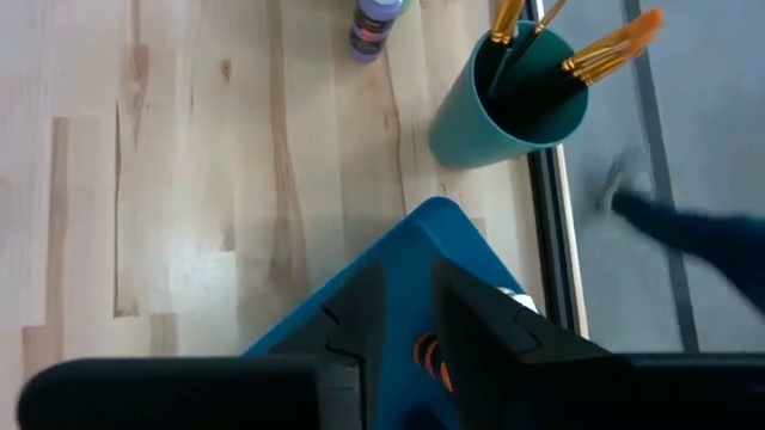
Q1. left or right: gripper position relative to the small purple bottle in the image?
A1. right

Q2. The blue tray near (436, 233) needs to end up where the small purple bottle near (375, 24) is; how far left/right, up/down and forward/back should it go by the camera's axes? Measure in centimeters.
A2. left: 5.2; up: 16.4; back: 3.3

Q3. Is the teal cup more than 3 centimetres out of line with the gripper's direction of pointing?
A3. Yep.

